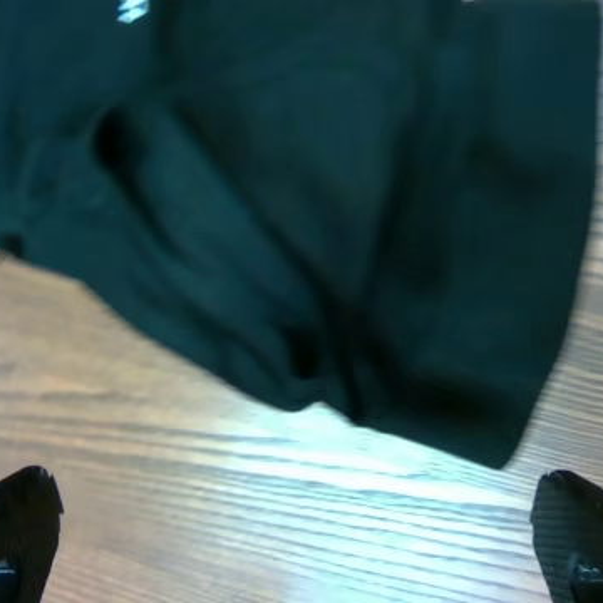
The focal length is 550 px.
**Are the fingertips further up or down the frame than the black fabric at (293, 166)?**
Down

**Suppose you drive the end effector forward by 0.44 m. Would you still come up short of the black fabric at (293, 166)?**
Nope

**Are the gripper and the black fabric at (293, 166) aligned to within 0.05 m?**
Yep

